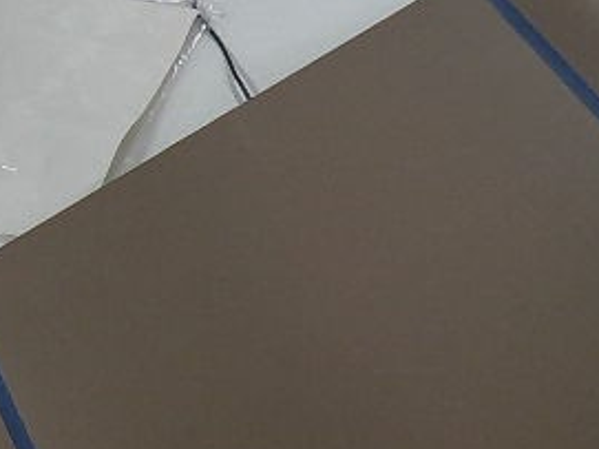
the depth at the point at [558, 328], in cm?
About 57.1 centimeters.
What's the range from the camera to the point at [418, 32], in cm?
About 69.3 centimeters.
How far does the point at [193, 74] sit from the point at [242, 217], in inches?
About 9.3 inches.
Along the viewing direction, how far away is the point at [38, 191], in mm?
About 812 millimeters.
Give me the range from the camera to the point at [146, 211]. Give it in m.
About 0.666 meters.
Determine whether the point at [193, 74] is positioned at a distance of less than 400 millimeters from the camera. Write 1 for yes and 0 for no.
0
